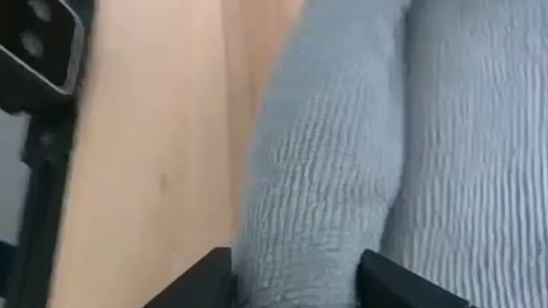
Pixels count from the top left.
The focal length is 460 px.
camera to pixel x=331, y=277 distance pls
(A) 0.363 metres
(B) 0.182 metres
(C) 0.046 metres
(D) 0.092 metres
(D)

From the camera, how far is the grey towel near x=304, y=221?
(A) 0.097 metres
(B) 0.171 metres
(A)

Determine the additional camera distance of pixel x=286, y=20 over pixel x=384, y=192.
(A) 0.171 metres
(B) 0.084 metres
(B)

how far away is pixel x=411, y=168 from the camera in this shot
(A) 0.279 metres
(B) 0.151 metres
(B)

Distance from camera: which is greater, pixel x=535, y=260 or pixel x=236, y=153?
(A) pixel x=535, y=260
(B) pixel x=236, y=153
(B)

Need depth of pixel x=465, y=123 from the camera.
(A) 0.077 metres
(B) 0.155 metres
(C) 0.309 metres
(D) 0.039 metres
(B)

So how far is pixel x=331, y=277 from the grey towel near x=304, y=221? Use m.
0.013 metres

